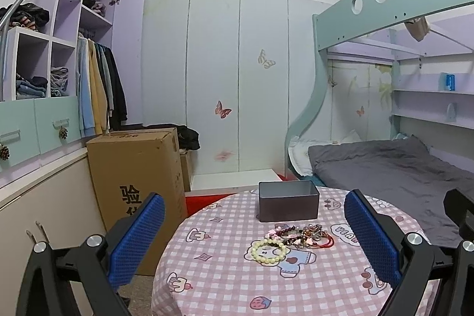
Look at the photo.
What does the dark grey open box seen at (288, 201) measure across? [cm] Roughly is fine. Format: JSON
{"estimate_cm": 14}
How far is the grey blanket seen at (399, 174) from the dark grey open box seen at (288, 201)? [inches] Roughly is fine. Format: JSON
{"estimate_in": 41}
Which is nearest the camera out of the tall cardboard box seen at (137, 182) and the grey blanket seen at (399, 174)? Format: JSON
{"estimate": "tall cardboard box"}
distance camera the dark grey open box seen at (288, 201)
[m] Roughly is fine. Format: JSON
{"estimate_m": 0.49}
